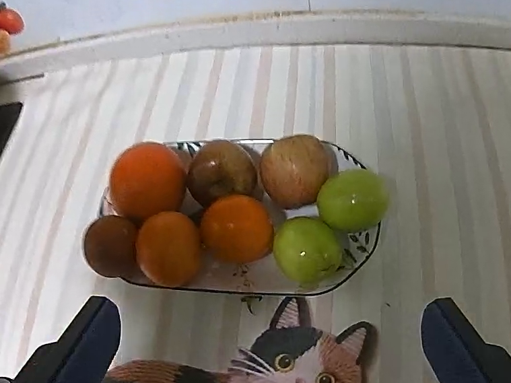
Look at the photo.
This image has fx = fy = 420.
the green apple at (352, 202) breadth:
6 centimeters
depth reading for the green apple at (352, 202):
33 centimeters
